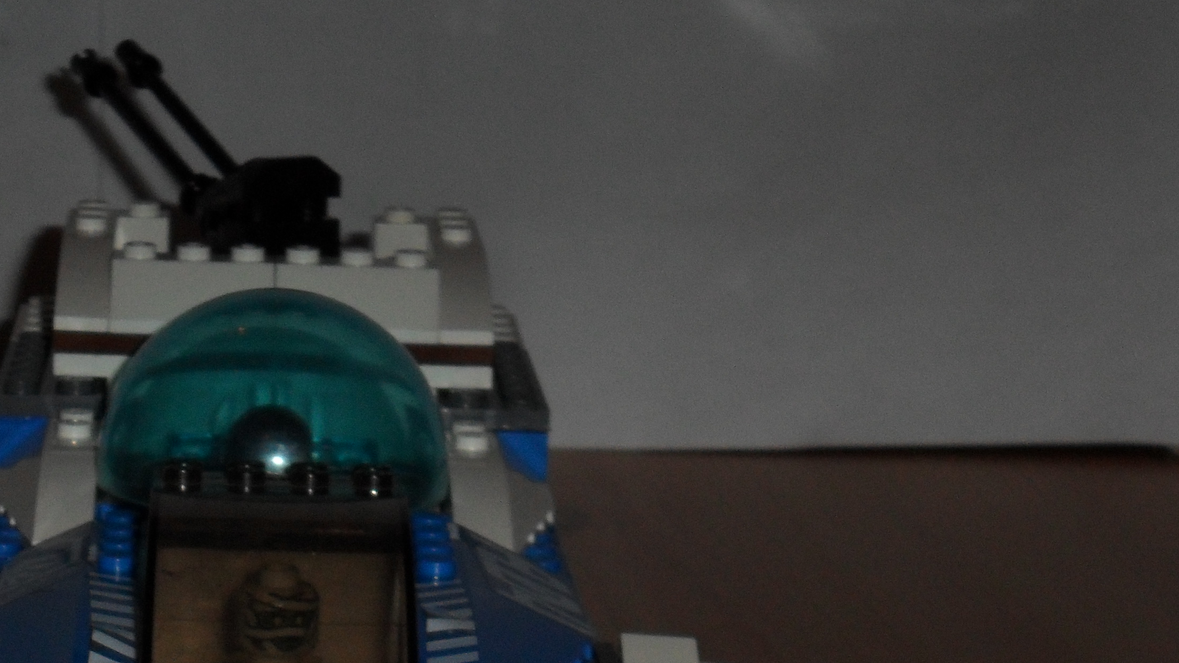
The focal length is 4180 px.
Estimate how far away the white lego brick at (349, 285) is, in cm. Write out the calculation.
Edges: (273, 284), (438, 291)
Actual span ≈ 2.4 cm
Span in the image = sqrt((438 - 273)^2 + (291 - 284)^2) = 165 px
Distance from the camera = focal length * actual span / span in the image = 4180 * 2.4 / 165 = 60.8 cm
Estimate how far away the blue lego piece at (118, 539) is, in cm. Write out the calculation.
Edges: (116, 500), (116, 580)
Actual span ≈ 1.0 cm
Span in the image = 580 - 500 = 80 px
Distance from the camera = focal length * actual span / span in the image = 4180 * 1.0 / 80 = 52.2 cm
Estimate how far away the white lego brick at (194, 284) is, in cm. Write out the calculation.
Edges: (110, 279), (275, 284)
Actual span ≈ 2.4 cm
Span in the image = sqrt((275 - 110)^2 + (284 - 279)^2) = 165 px
Distance from the camera = focal length * actual span / span in the image = 4180 * 2.4 / 165 = 60.8 cm
